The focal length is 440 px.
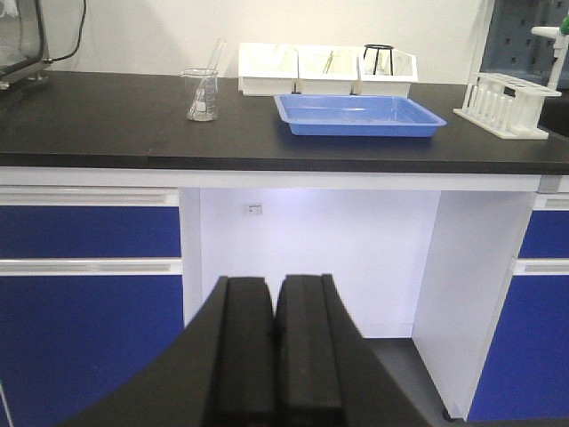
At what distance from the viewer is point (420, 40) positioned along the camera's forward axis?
53.85 inches

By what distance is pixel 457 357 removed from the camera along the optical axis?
1102 millimetres

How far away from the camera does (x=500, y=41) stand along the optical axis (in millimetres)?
1354

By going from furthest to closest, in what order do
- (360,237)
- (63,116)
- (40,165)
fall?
(360,237) → (63,116) → (40,165)

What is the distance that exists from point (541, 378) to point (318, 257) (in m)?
0.59

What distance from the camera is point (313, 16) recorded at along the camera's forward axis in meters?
1.33

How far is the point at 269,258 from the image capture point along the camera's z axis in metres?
1.25

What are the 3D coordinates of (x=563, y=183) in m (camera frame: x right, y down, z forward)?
(0.530, -0.023, 0.808)

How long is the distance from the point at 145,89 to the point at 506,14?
1079 mm

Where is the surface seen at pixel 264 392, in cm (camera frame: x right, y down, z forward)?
(-0.1, 3.4, 7.7)

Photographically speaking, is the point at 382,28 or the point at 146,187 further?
the point at 382,28

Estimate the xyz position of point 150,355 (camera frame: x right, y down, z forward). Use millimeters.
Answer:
(-253, 330, 916)

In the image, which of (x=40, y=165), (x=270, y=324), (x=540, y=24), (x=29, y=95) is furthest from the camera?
(x=540, y=24)

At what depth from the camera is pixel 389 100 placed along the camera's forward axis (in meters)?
1.05

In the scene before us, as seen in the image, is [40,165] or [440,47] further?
[440,47]

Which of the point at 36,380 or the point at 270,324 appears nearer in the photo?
the point at 270,324

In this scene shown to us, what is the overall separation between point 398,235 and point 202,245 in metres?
0.55

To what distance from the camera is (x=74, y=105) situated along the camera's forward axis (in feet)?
3.25

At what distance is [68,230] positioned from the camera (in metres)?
0.79

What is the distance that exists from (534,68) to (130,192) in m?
1.30

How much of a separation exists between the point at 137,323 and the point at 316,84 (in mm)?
719

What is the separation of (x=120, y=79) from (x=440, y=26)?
973mm

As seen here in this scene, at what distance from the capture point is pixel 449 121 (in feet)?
3.27
